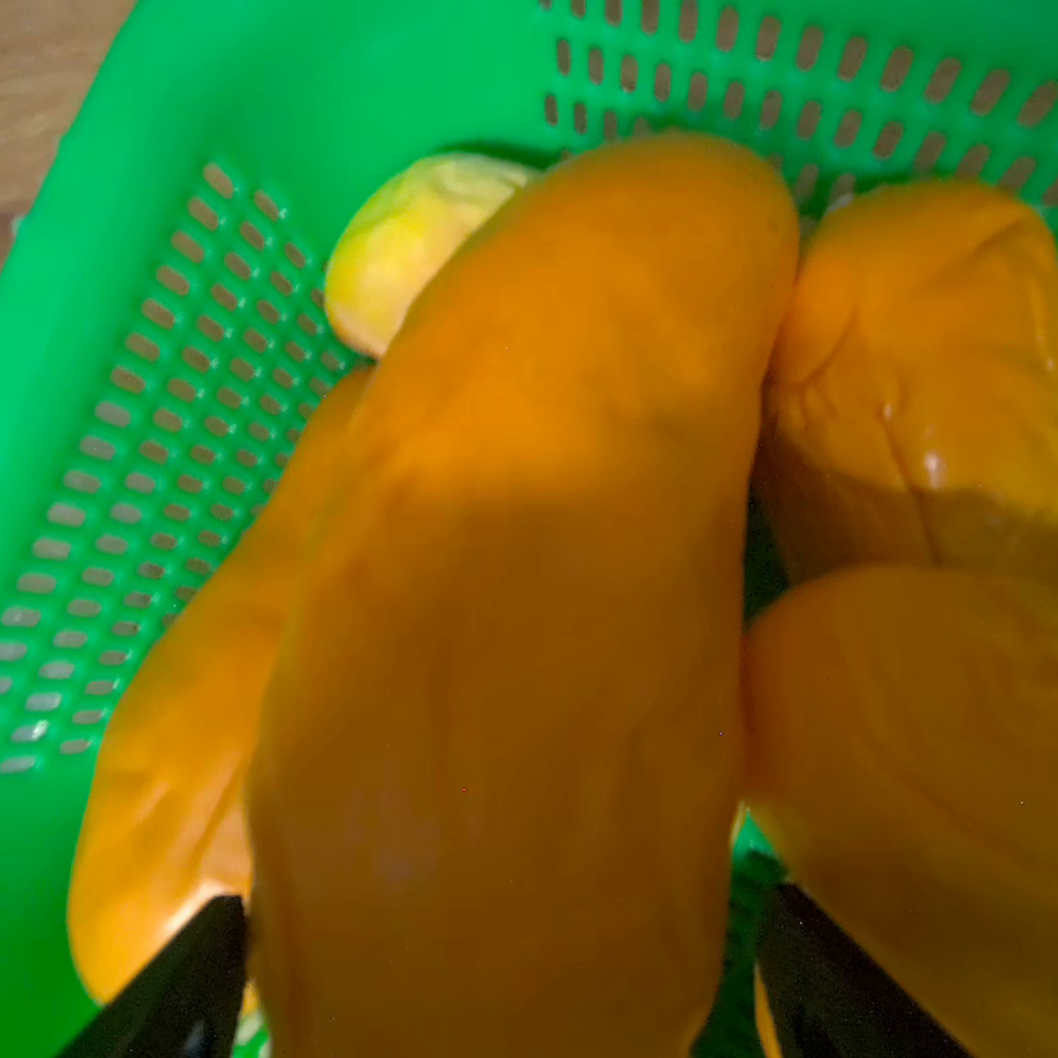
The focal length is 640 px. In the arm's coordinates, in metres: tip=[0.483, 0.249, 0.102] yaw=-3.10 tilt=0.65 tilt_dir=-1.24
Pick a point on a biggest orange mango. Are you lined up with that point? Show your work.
Biggest orange mango: pixel (498, 767)
Spot straight below the gripper: (491, 925)
Gap right in the picture ≈ 0.005 m
Gap up in the picture ≈ 0.024 m
Picture right, in the arm's axes = (cos(yaw), sin(yaw)) = (cos(-3.10), sin(-3.10)) = (-0.999, -0.042)
Picture up, in the arm's axes = (-sin(yaw), cos(yaw)) = (0.042, -0.999)
Move = gap right × picture right + gap up × picture up = 0.005 × (-0.999, -0.042) + 0.024 × (0.042, -0.999) = (-0.004, -0.024) m
Goal = tip + move = (0.483, 0.249) + (-0.004, -0.024) = (0.479, 0.225) m
Length of the move = √((-0.004)² + (-0.024)²) = 0.024 m
Lined up (within 0.02 m)? 0.024 ≥ 0.02, so no
